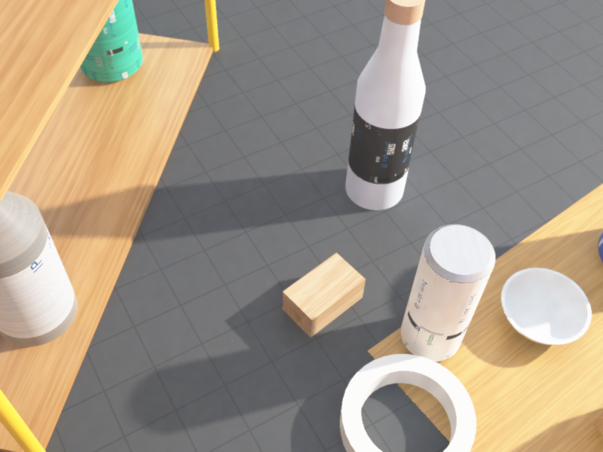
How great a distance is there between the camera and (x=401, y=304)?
653 millimetres

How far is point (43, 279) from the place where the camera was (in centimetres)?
55.8

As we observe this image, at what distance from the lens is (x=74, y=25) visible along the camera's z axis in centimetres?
52.7

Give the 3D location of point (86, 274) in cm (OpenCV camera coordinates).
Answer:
(-19.8, 4.5, 65.7)

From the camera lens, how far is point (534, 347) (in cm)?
63.0

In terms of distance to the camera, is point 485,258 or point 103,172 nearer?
point 485,258

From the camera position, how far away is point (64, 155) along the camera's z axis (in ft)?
2.445

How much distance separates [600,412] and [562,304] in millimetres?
101

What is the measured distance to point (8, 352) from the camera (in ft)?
1.990

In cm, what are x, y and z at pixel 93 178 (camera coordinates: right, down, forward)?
(-21.3, -4.9, 72.8)

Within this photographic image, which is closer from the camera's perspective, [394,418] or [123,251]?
[394,418]

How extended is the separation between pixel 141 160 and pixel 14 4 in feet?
0.763

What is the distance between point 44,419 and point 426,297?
320 mm

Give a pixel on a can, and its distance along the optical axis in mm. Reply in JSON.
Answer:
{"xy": [446, 291], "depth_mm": 527}

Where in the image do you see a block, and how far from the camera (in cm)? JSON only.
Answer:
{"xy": [323, 294], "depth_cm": 62.1}

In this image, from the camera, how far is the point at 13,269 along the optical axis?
526 mm

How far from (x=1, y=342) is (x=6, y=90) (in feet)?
0.784

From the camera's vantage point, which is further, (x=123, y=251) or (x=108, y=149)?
(x=108, y=149)

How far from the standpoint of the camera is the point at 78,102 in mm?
795
